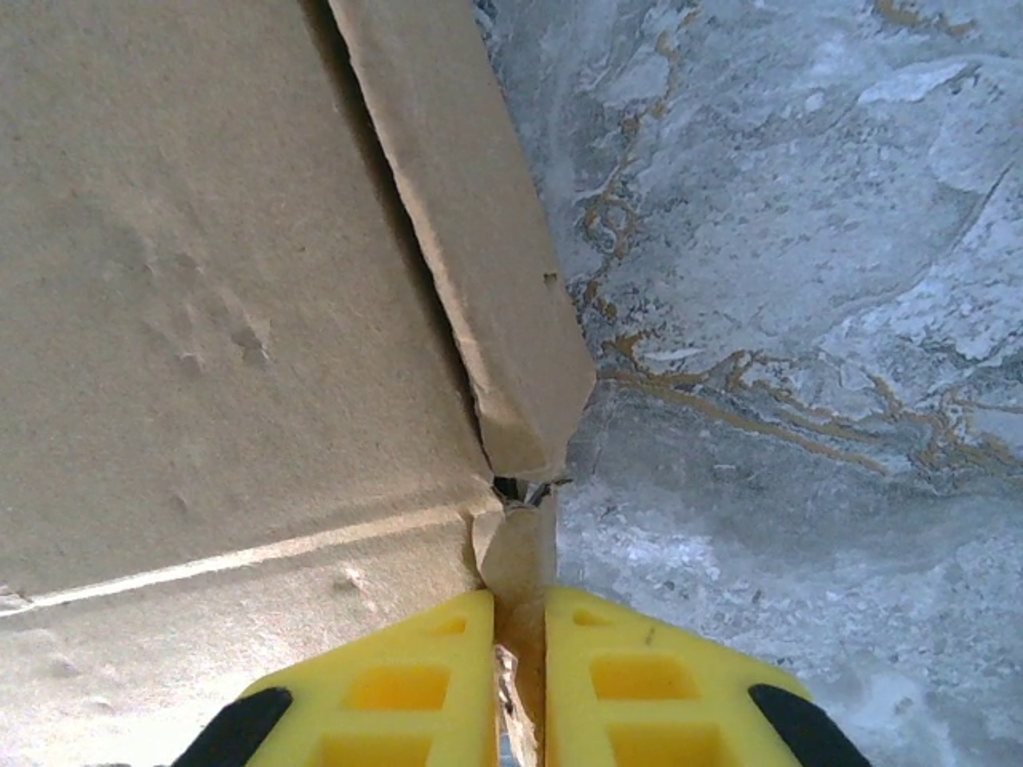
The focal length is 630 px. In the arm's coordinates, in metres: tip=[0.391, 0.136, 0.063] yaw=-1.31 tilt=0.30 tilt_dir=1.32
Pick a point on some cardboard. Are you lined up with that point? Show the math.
Cardboard: at (290, 331)
Spot straight below the gripper: (520, 620)
Offset right in the picture ~ -0.033 m
Offset up in the picture ~ 0.043 m
Picture right, in the arm's axes = (cos(yaw), sin(yaw)) = (cos(-1.31), sin(-1.31)) = (0.258, -0.966)
Picture up, in the arm's axes = (-sin(yaw), cos(yaw)) = (0.966, 0.258)
Move = offset right * picture right + offset up * picture up = -0.033 * (0.258, -0.966) + 0.043 * (0.966, 0.258) = (0.033, 0.043) m
Goal = tip + move = (0.391, 0.136) + (0.033, 0.043) = (0.424, 0.179) m
Length of the move = sqrt(0.033**2 + 0.043**2) = 0.054 m
Lined up (within 0.02 m)? 0.054 >= 0.02, so no
